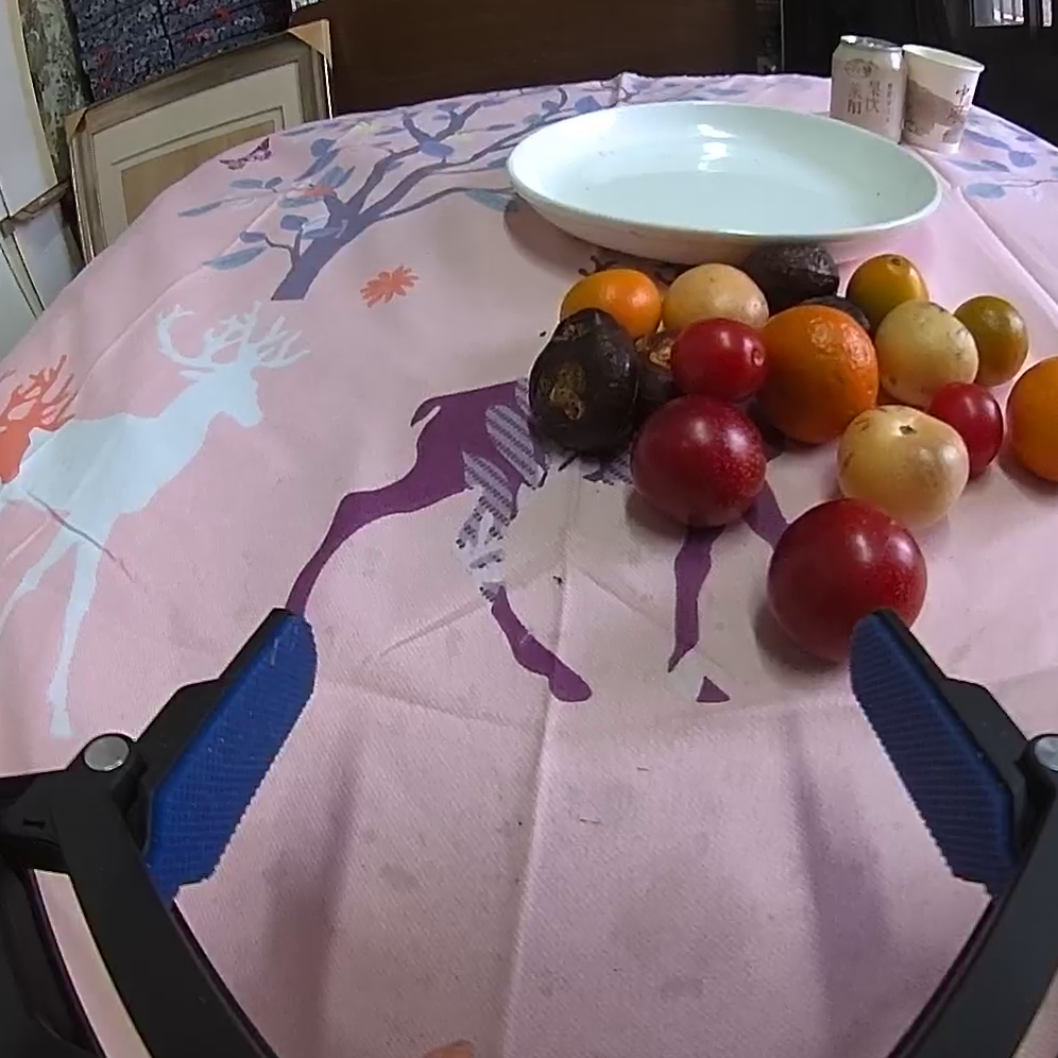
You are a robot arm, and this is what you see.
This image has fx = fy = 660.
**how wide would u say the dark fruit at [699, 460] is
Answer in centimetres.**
About 3.8 cm across.

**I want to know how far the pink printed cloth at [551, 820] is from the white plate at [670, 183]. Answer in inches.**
I'd say 14.6 in.

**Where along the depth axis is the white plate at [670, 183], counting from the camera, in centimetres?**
39.7 cm.

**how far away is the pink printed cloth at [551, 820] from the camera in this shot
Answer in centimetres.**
About 13.2 cm.

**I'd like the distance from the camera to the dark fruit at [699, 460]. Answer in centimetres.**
I'd say 17.7 cm.

